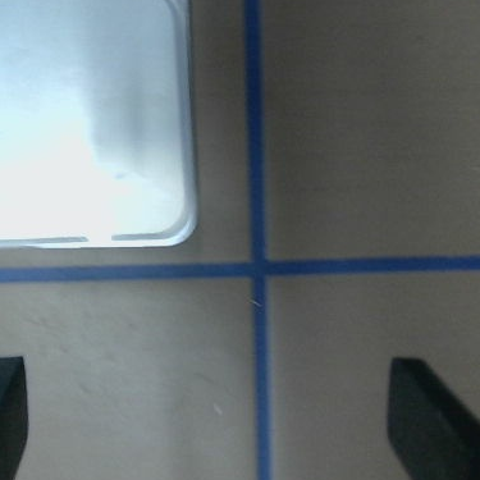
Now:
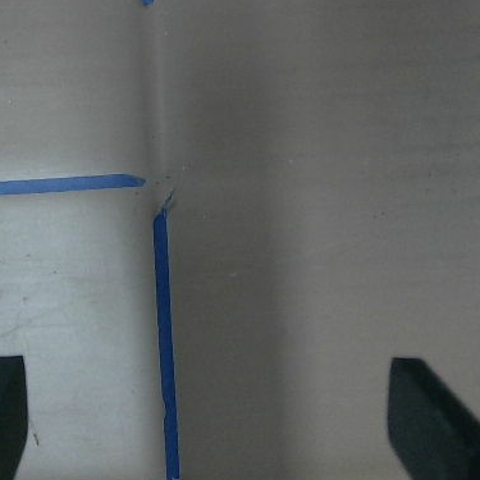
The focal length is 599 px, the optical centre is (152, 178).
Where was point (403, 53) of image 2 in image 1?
out of view
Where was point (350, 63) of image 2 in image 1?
out of view
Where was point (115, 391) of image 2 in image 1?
hidden
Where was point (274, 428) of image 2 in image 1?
out of view
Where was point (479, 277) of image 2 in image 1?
out of view
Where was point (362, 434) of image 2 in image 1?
out of view
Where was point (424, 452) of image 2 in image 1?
on the gripper
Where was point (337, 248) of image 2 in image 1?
out of view
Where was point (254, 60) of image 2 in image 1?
out of view
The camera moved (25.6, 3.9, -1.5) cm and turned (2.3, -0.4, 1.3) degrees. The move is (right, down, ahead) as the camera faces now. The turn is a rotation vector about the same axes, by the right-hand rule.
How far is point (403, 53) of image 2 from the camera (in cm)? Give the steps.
In image 1: out of view, so can't triangulate
Estimated depth ≈ 40.8 cm
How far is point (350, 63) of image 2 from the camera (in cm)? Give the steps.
In image 1: out of view, so can't triangulate
Estimated depth ≈ 40.8 cm
